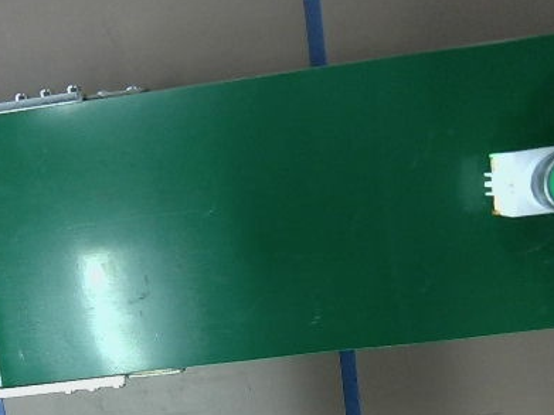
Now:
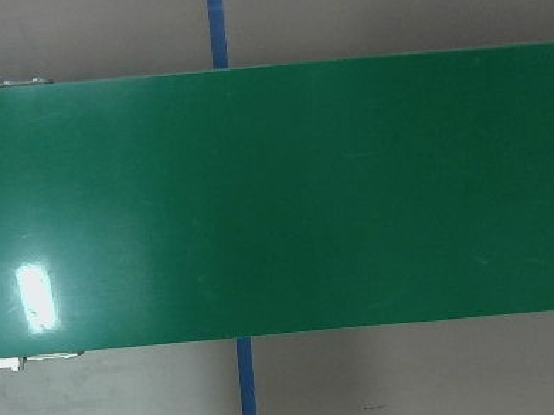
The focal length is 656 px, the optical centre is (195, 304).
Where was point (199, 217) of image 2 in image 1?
[304, 225]
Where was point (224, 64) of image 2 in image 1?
[320, 57]
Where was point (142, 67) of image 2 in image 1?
[233, 65]
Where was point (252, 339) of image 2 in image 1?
[356, 346]
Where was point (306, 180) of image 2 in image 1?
[420, 181]
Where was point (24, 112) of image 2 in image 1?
[119, 124]
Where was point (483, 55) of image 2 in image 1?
out of view
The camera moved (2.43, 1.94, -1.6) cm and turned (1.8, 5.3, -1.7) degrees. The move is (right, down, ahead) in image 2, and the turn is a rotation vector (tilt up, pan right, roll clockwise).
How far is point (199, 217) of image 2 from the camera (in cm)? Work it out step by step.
In image 1: (304, 225)
Lens distortion: small
Without the rotation = (304, 225) rotated by (-1.8, -5.3, 1.7) degrees = (244, 249)
Parallax in x = 244 - 199 = 45 px
Pixels from centre = 244 - 195 = 49 px
Depth = (focal length * move right - pixels from centre * move ahead) / parallax = (656 * 2.43 - 49 * (-1.6)) / 45 = (1594.08 - (-78.4)) / 45 = 1672.48 / 45 = 37.2 cm
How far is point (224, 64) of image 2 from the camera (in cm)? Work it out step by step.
In image 1: (320, 57)
Lens distortion: small
Without the rotation = (320, 57) rotated by (-1.8, -5.3, 1.7) degrees = (264, 86)
Parallax in x = 264 - 224 = 40 px
Pixels from centre = 264 - 195 = 69 px
Depth = (focal length * move right - pixels from centre * move ahead) / parallax = (656 * 2.43 - 69 * (-1.6)) / 40 = (1594.08 - (-110.4)) / 40 = 1704.48 / 40 = 42.6 cm
